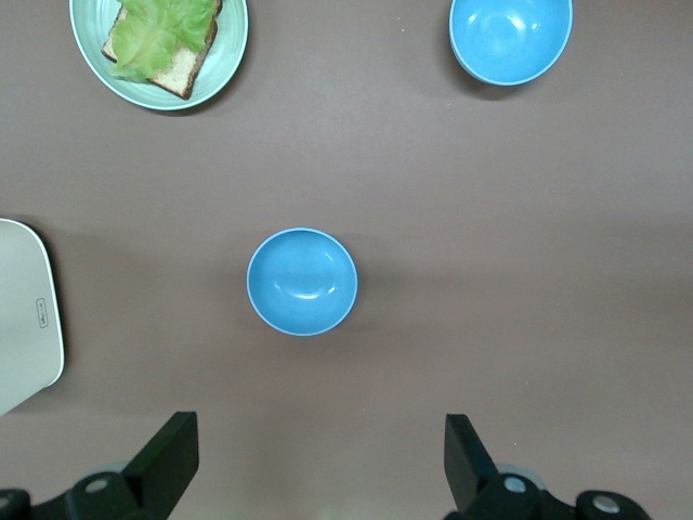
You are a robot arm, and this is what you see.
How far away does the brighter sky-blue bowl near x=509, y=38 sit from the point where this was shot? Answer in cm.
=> 49.6 cm or so.
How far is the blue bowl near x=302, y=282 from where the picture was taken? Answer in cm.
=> Its depth is about 55.0 cm.
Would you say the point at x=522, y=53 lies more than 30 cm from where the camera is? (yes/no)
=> Yes.
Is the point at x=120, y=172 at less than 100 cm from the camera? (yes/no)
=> Yes.
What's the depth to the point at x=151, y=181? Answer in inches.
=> 20.9 in.
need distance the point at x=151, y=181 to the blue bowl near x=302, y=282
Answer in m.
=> Looks like 0.231 m.
